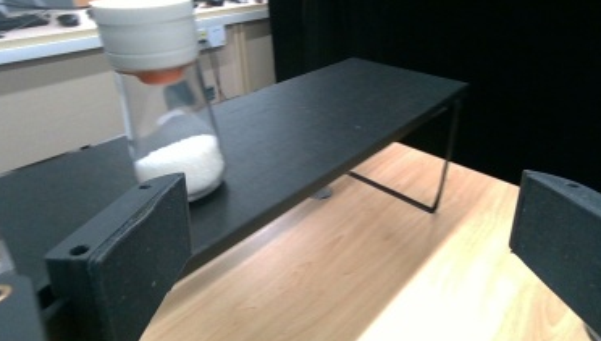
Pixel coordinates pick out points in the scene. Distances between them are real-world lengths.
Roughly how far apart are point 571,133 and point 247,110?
893 millimetres

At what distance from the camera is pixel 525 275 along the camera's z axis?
19.18 inches

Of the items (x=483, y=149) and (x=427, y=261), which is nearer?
(x=427, y=261)

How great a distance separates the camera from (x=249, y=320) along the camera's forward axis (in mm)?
446

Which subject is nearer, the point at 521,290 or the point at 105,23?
the point at 105,23

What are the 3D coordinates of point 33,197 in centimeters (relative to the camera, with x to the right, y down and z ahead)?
(-21.7, 2.2, 29.1)

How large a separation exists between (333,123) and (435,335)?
283mm

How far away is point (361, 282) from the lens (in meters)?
0.493

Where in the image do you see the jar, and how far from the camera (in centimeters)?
[168,92], 23.4 centimeters

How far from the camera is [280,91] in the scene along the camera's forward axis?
47.4 centimetres

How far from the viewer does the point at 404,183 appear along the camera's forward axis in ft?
2.291

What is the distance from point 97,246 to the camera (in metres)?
0.063

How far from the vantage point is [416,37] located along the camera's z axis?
1161 mm

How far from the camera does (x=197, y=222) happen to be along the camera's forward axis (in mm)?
253

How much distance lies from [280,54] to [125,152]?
4.639ft

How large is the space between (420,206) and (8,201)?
1.868 ft

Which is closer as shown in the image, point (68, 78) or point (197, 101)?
point (197, 101)

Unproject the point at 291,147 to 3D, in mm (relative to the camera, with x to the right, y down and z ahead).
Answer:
(-8, -22, 336)
